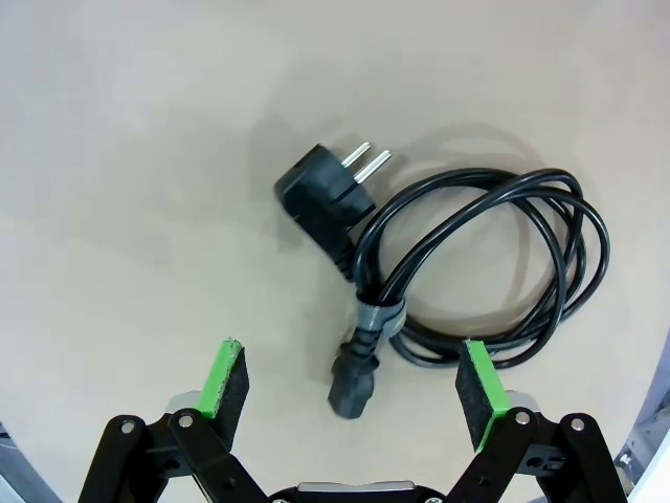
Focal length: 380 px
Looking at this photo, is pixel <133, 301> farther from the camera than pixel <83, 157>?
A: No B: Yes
B
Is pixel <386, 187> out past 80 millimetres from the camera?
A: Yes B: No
A
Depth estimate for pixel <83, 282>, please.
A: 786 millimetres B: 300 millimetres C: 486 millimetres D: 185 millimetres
D
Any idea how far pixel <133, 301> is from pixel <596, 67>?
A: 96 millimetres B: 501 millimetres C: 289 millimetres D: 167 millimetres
C
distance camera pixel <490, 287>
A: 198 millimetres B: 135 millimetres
A
